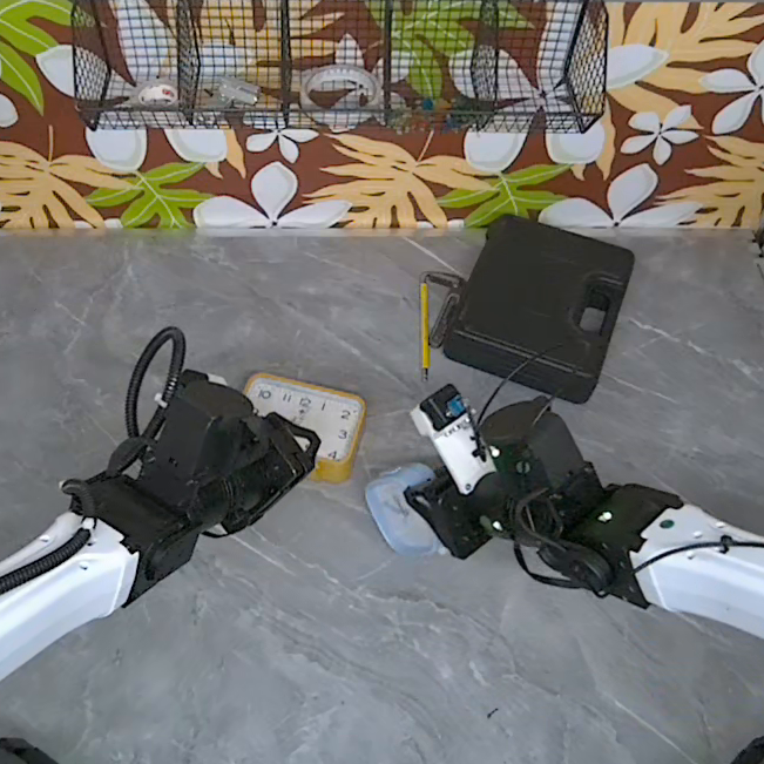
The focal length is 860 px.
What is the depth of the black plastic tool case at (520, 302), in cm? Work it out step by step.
Physical span ≈ 24.9 cm
Edges: (427, 275), (614, 329)
Span in pixels = √((614 − 427)² + (329 − 275)²) = 195 px
Depth = focal length × physical span ÷ span in pixels = 860 × 24.9 ÷ 195 = 109.8 cm
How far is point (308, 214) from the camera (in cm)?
125.8
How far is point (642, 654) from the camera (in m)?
0.868
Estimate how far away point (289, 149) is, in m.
1.161
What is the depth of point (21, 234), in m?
1.264
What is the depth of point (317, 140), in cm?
114.6
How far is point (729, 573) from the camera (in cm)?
55.1
